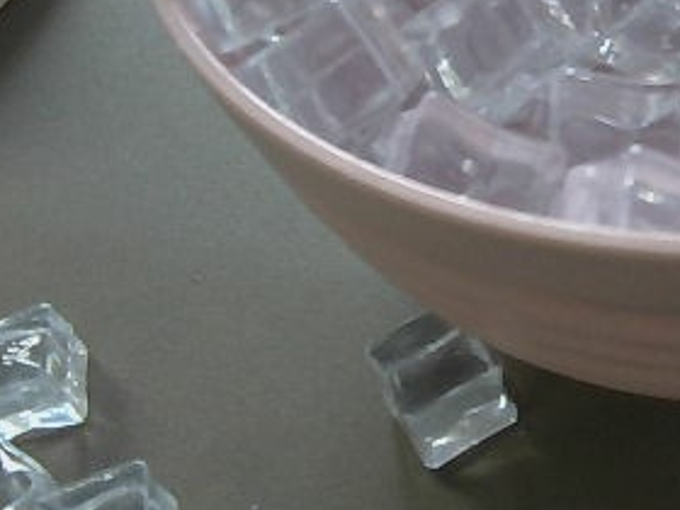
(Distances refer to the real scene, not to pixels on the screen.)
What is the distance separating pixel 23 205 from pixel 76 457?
3.01 inches

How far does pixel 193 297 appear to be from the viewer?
0.863ft

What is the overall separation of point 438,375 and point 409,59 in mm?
72

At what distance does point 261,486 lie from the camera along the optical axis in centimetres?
22.9

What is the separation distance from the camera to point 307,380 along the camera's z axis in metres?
0.242

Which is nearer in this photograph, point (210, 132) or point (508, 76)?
point (508, 76)

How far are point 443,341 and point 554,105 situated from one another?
61mm

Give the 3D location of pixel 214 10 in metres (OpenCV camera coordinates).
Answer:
(-0.019, -0.038, 0.179)

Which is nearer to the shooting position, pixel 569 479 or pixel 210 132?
pixel 569 479

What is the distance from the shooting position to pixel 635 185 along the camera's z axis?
0.520 ft

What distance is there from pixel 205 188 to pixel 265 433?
0.238 feet

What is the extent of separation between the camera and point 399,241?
0.151m

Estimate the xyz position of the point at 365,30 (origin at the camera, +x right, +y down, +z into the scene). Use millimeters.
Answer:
(4, -37, 186)

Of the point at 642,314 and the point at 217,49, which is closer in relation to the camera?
the point at 642,314

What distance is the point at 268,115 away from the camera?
0.148 meters

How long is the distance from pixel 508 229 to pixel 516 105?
0.080 metres

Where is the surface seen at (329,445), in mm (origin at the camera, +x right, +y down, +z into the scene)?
(-2, 38, 231)

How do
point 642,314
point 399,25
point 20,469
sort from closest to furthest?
point 642,314
point 399,25
point 20,469

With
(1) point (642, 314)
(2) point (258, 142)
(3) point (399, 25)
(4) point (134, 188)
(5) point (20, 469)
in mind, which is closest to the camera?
(1) point (642, 314)

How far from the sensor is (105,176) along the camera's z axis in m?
0.294

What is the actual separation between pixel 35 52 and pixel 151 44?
34 millimetres

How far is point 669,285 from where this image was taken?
0.127 meters

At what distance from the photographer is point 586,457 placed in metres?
0.215
